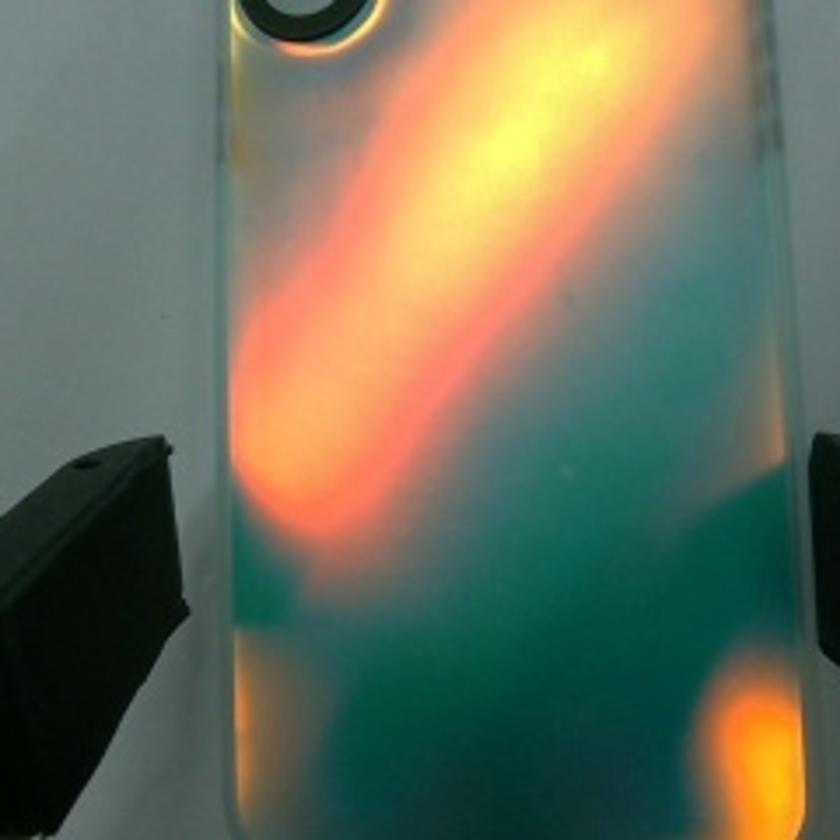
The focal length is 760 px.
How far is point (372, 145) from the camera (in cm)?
11.3
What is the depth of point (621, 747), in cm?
9.7
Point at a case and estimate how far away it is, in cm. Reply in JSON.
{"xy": [509, 435], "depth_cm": 10.8}
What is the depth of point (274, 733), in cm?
10.6
